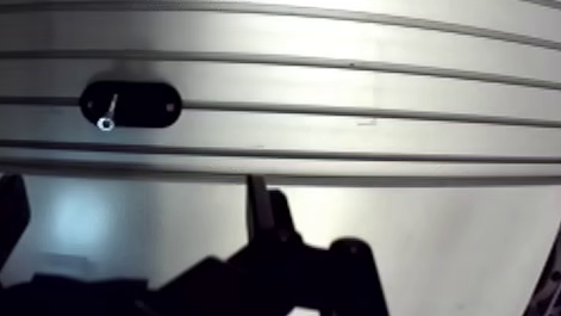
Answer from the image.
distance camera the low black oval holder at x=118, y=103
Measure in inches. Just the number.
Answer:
18
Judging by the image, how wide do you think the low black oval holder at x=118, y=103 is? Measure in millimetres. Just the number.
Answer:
45
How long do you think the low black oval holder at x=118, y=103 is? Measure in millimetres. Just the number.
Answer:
105
